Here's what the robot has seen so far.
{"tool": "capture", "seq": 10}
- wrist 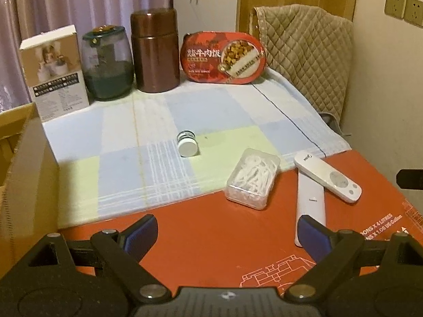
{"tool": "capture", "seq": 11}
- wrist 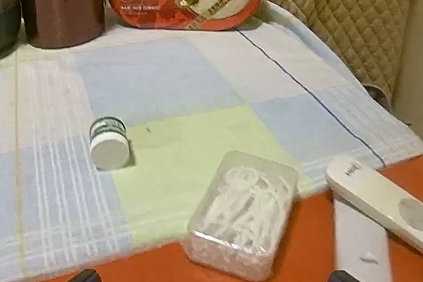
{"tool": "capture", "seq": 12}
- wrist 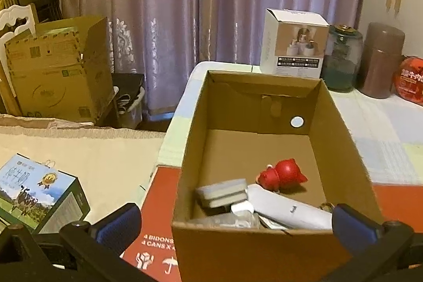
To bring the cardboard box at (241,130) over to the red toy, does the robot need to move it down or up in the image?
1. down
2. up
1. down
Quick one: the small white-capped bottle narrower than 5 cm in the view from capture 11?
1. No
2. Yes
2. Yes
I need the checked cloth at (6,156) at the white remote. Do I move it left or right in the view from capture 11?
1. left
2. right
2. right
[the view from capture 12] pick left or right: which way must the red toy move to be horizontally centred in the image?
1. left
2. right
1. left
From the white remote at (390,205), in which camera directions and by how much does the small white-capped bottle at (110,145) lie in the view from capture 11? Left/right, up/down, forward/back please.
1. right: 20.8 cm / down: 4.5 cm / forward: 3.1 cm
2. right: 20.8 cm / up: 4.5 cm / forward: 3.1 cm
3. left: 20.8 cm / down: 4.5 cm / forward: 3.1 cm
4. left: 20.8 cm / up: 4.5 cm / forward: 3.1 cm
4. left: 20.8 cm / up: 4.5 cm / forward: 3.1 cm
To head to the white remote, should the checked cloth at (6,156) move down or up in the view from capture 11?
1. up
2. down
2. down
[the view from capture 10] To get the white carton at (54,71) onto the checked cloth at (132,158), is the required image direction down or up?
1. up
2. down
2. down
